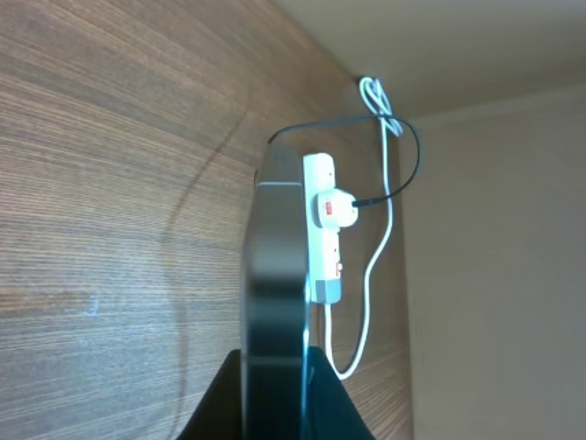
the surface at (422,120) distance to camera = 0.978 m
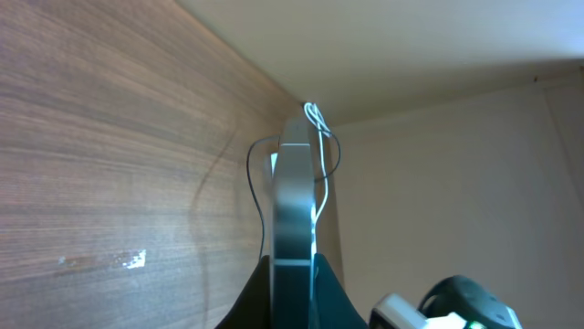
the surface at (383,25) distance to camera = 0.562 m
